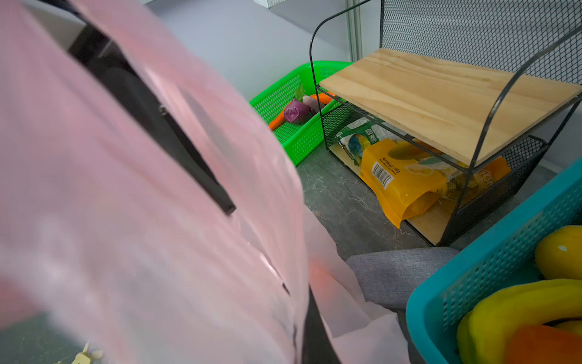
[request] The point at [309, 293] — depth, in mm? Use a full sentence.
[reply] The estimated depth of the point at [309, 293] from the camera is 80 mm.
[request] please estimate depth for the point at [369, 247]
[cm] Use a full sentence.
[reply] Measured from the camera, the point at [369, 247] is 33.4 cm away.
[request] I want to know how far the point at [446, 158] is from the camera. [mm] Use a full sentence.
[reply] The point at [446, 158] sits 211 mm from the camera.
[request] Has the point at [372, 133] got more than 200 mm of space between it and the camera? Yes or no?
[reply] Yes
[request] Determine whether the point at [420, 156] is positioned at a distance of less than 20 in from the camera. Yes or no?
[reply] Yes
